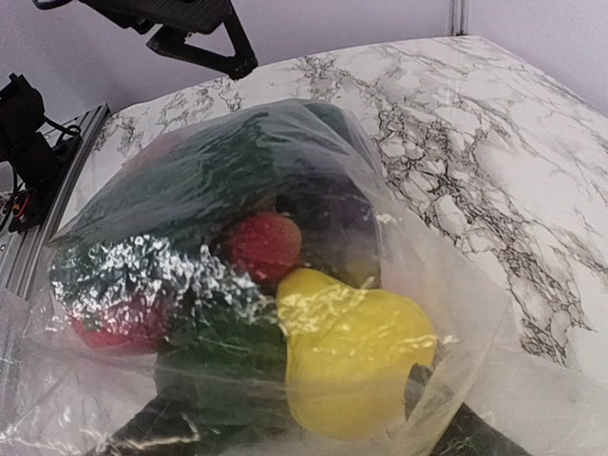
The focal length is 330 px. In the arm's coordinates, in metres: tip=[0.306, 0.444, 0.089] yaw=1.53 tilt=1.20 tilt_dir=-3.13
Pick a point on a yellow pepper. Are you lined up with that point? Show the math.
Yellow pepper: pixel (368, 374)
Spot straight below the gripper: (319, 424)
Offset right in the picture: about 0.024 m
Offset up in the picture: about 0.011 m
Picture right, in the arm's axes = (cos(yaw), sin(yaw)) = (cos(1.53), sin(1.53)) = (0.041, 0.999)
Picture up, in the arm's axes = (-sin(yaw), cos(yaw)) = (-0.999, 0.041)
Move = offset right * picture right + offset up * picture up = 0.024 * (0.041, 0.999) + 0.011 * (-0.999, 0.041) = (-0.010, 0.024) m
Goal = tip + move = (0.306, 0.444) + (-0.010, 0.024) = (0.296, 0.468) m
Distance to move = sqrt((-0.010)^2 + 0.024^2) = 0.026 m
Lined up (within 0.02 m)? 0.026 >= 0.02, so no
